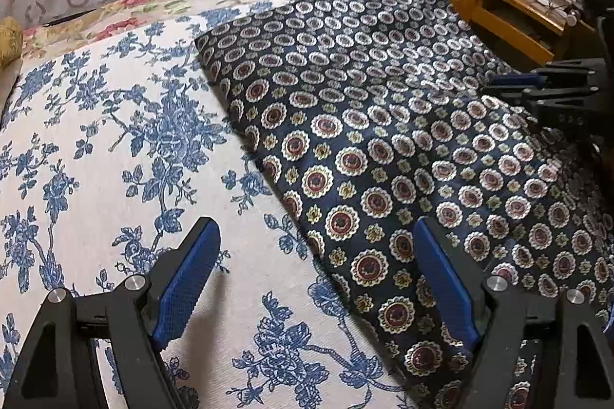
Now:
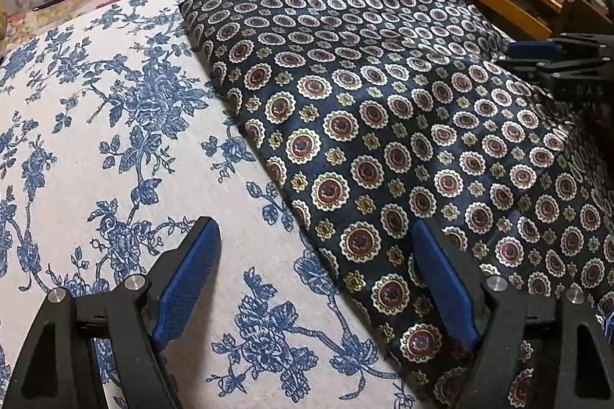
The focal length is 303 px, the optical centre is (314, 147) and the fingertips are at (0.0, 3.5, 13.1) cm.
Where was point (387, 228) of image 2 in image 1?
[396, 253]
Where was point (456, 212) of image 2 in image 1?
[456, 241]
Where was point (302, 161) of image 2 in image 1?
[316, 196]
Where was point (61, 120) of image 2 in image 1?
[82, 146]
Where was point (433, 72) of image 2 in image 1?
[433, 113]
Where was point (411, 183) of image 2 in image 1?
[416, 213]
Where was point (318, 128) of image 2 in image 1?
[331, 165]
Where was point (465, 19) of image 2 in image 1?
[465, 53]
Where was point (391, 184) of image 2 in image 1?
[399, 212]
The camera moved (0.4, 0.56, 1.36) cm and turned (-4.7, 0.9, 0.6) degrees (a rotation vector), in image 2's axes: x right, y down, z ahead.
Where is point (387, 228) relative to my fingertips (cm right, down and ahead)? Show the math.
Same point in image 1: (396, 253)
Lens distortion: small
With the camera's turn undone = (396, 253) rotated by (4.7, -0.9, -0.6) degrees = (390, 225)
Parallax in x = 390 - 387 = 3 px, too small to triangulate
Estimated depth: about 12.0 cm
Right of the camera: about 3.0 cm
Down from the camera: about 3.4 cm
Offset = (right, down, depth) - fingertips = (3.0, 3.4, 12.0) - (0.0, 3.5, 13.1) = (3.0, -0.1, -1.1) cm
Would closing now pinch that exact spot? maybe
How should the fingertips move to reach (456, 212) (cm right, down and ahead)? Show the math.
Same point in image 1: (456, 241)
Lens distortion: too large to triangulate
Estimated depth: about 13.0 cm
Right of the camera: about 6.7 cm
Down from the camera: about 3.1 cm
Offset = (right, down, depth) - fingertips = (6.7, 3.1, 13.0) - (0.0, 3.5, 13.1) = (6.7, -0.4, -0.1) cm
Would closing now pinch that exact spot? no
